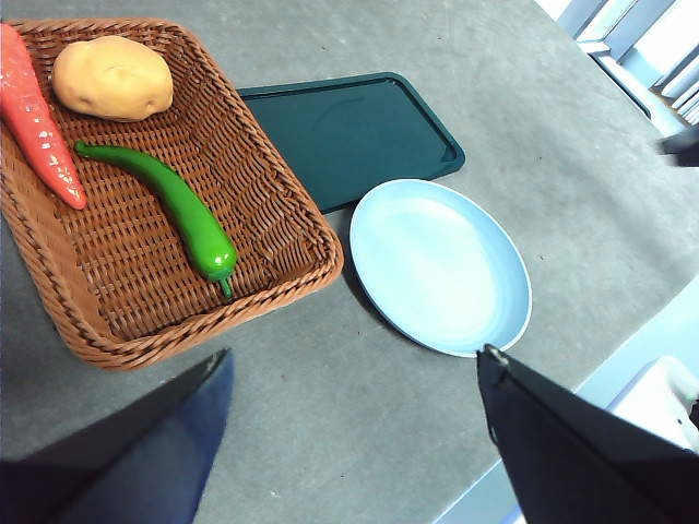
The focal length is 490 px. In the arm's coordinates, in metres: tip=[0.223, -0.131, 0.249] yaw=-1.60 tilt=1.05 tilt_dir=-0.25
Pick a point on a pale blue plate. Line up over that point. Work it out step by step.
Pale blue plate: pixel (439, 268)
Spot straight below the gripper: (223, 523)
Error right in the picture ≈ 0.175 m
Error up in the picture ≈ 0.240 m
Picture right, in the arm's axes = (cos(yaw), sin(yaw)) = (cos(-1.60), sin(-1.60)) = (-0.029, -1.000)
Picture up, in the arm's axes = (-sin(yaw), cos(yaw)) = (1.000, -0.029)
Move = error right · picture right + error up · picture up = 0.175 · (-0.029, -1.000) + 0.240 · (1.000, -0.029) = (0.235, -0.182) m
New position = tip + move = (0.223, -0.131) + (0.235, -0.182) = (0.458, -0.313) m
Length of the move = √(0.235² + (-0.182)²) = 0.297 m
Lined up before moving (within 0.02 m)? 0.297 ≥ 0.02, so no
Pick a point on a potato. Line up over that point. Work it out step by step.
Potato: pixel (113, 76)
Spot straight below the gripper: (223, 523)
Error right in the picture ≈ -0.146 m
Error up in the picture ≈ 0.297 m
Picture right, in the arm's axes = (cos(yaw), sin(yaw)) = (cos(-1.60), sin(-1.60)) = (-0.029, -1.000)
Picture up, in the arm's axes = (-sin(yaw), cos(yaw)) = (1.000, -0.029)
Move = error right · picture right + error up · picture up = -0.146 · (-0.029, -1.000) + 0.297 · (1.000, -0.029) = (0.301, 0.137) m
New position = tip + move = (0.223, -0.131) + (0.301, 0.137) = (0.524, 0.006) m
Length of the move = √(0.301² + 0.137²) = 0.331 m
Lined up before moving (within 0.02 m)? 0.331 ≥ 0.02, so no
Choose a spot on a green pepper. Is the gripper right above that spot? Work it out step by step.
Green pepper: pixel (165, 199)
Spot straight below the gripper: (223, 523)
Error right in the picture ≈ -0.086 m
Error up in the picture ≈ 0.214 m
Picture right, in the arm's axes = (cos(yaw), sin(yaw)) = (cos(-1.60), sin(-1.60)) = (-0.029, -1.000)
Picture up, in the arm's axes = (-sin(yaw), cos(yaw)) = (1.000, -0.029)
Move = error right · picture right + error up · picture up = -0.086 · (-0.029, -1.000) + 0.214 · (1.000, -0.029) = (0.216, 0.080) m
New position = tip + move = (0.223, -0.131) + (0.216, 0.080) = (0.439, -0.051) m
Length of the move = √(0.216² + 0.080²) = 0.230 m
Lined up (within 0.02 m)? 0.230 ≥ 0.02, so no
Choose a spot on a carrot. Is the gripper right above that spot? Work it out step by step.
Carrot: pixel (35, 121)
Spot straight below the gripper: (223, 523)
Error right in the picture ≈ -0.181 m
Error up in the picture ≈ 0.235 m
Picture right, in the arm's axes = (cos(yaw), sin(yaw)) = (cos(-1.60), sin(-1.60)) = (-0.029, -1.000)
Picture up, in the arm's axes = (-sin(yaw), cos(yaw)) = (1.000, -0.029)
Move = error right · picture right + error up · picture up = -0.181 · (-0.029, -1.000) + 0.235 · (1.000, -0.029) = (0.240, 0.174) m
New position = tip + move = (0.223, -0.131) + (0.240, 0.174) = (0.463, 0.043) m
Length of the move = √(0.240² + 0.174²) = 0.296 m
Lined up (within 0.02 m)? 0.296 ≥ 0.02, so no
